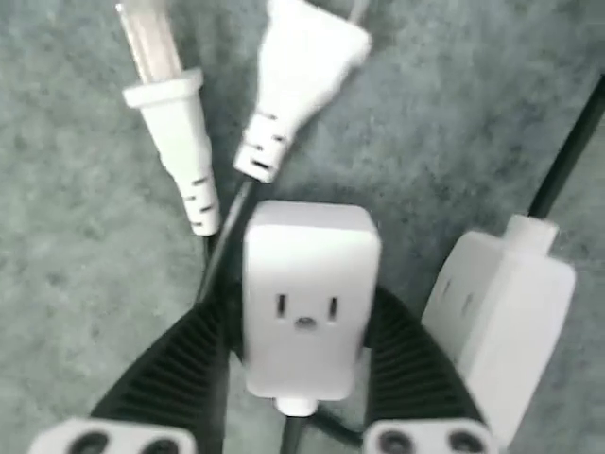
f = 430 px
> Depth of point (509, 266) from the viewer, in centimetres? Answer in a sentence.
Point (509, 266) sits 10.4 cm from the camera.
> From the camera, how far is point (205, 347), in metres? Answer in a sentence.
The estimated depth of point (205, 347) from the camera is 0.100 m.
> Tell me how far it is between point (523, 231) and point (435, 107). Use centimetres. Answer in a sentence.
The direct distance between point (523, 231) and point (435, 107) works out to 4.1 cm.
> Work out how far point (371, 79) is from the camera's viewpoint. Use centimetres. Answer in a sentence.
The distance from the camera to point (371, 79) is 11.9 cm.
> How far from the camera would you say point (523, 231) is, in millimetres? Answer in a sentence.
The estimated depth of point (523, 231) from the camera is 110 mm.
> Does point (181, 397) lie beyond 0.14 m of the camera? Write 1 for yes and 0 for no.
0
